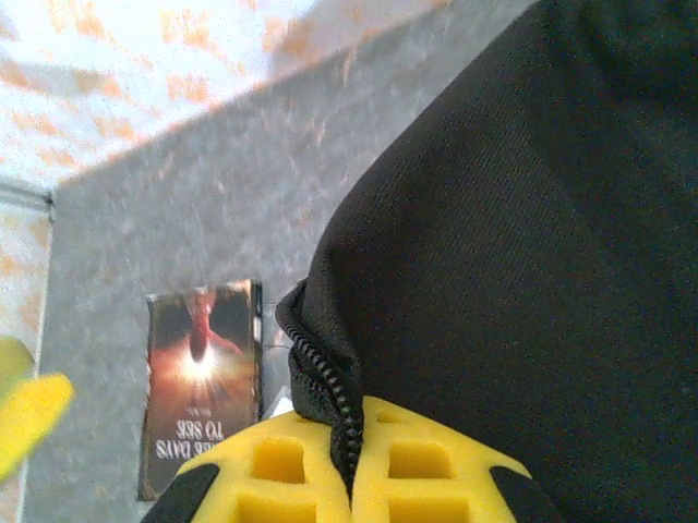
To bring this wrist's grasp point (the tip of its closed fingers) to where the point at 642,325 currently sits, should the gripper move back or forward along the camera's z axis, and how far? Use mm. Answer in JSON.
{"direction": "forward", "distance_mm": 109}

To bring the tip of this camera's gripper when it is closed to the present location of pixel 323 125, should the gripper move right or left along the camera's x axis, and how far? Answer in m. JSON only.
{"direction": "left", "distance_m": 0.030}

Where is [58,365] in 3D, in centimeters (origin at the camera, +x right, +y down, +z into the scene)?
(-41.2, 15.0, 58.9)

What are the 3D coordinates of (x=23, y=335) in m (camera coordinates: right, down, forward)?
(-0.537, 0.126, 0.687)

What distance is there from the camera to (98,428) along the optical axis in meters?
0.52

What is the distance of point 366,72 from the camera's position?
1.325 feet

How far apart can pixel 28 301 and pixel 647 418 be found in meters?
0.84

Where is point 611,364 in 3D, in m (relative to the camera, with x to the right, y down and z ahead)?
(0.122, 0.050, 0.200)

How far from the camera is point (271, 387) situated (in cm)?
39.6

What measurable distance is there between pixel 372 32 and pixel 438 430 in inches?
16.35

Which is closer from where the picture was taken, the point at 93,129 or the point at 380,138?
the point at 380,138

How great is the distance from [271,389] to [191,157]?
29.8 centimetres

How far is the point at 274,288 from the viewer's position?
41.5 cm

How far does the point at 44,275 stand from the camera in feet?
2.15

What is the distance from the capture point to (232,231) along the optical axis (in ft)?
1.50

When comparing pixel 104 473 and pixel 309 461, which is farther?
pixel 104 473

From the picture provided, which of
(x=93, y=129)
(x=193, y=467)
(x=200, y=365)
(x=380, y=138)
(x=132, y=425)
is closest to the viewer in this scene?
(x=193, y=467)

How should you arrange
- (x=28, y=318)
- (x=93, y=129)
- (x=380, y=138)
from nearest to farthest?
(x=380, y=138) < (x=93, y=129) < (x=28, y=318)

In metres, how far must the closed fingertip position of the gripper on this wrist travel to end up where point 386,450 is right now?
0.03

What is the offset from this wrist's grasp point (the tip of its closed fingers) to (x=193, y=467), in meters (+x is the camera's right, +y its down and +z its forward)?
(-0.024, -0.004, -0.030)

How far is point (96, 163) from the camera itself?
627mm

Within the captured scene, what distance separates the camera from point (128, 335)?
20.44 inches

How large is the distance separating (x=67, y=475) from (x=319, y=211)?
478 mm

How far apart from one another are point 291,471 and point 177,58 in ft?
1.53

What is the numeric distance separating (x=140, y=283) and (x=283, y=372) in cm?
24.9

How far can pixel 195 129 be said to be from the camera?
20.52 inches

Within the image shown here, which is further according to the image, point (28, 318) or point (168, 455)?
point (28, 318)
